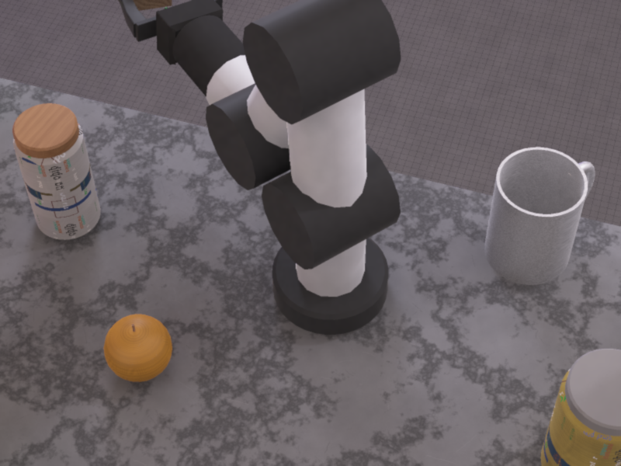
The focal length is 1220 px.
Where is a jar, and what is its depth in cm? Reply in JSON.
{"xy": [56, 171], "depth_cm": 121.8}
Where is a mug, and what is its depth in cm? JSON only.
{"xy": [530, 234], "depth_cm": 120.5}
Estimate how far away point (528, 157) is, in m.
1.241
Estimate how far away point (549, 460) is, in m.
1.110
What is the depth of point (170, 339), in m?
1.190
